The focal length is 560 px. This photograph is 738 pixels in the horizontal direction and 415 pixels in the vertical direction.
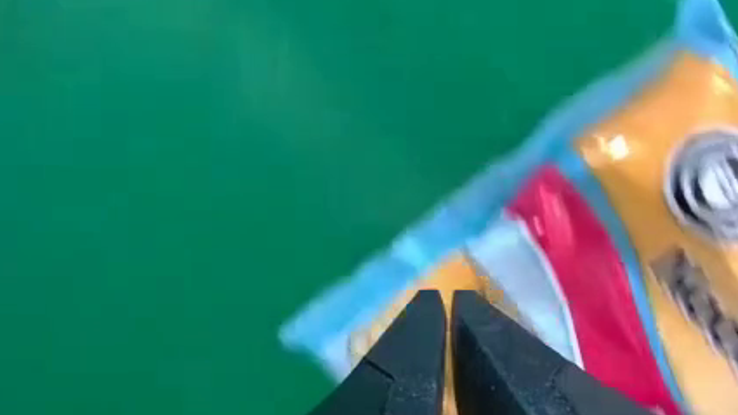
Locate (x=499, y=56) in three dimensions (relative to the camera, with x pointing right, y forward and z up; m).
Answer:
(0.039, 0.167, 0.045)

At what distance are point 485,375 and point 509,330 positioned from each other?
0.010 m

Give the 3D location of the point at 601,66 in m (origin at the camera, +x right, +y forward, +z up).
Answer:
(0.066, 0.156, 0.040)

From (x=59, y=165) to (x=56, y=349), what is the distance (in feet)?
0.231

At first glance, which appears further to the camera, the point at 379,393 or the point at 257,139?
the point at 257,139

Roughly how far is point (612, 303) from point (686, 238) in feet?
0.063

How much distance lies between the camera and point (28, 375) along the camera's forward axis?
223 mm

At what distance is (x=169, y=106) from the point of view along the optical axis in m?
0.209

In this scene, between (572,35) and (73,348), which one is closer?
(572,35)

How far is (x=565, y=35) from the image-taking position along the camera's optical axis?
161mm

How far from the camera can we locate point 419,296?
3.97 inches

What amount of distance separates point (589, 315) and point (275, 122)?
121 mm

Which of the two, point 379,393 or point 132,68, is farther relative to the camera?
point 132,68

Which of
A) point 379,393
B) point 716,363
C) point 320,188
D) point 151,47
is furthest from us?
point 151,47

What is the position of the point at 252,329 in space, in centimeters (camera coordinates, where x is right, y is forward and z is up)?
(-3.8, 18.9, -4.1)

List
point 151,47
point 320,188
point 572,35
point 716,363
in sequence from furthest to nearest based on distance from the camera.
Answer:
point 151,47, point 320,188, point 572,35, point 716,363

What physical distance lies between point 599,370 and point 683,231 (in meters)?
0.032

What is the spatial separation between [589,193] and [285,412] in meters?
0.121

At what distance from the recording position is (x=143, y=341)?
205 mm

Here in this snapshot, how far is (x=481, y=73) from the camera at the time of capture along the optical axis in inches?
6.64

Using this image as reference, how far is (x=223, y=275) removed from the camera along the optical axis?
19.5 cm

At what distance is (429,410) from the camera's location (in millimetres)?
62

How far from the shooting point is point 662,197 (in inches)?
4.27
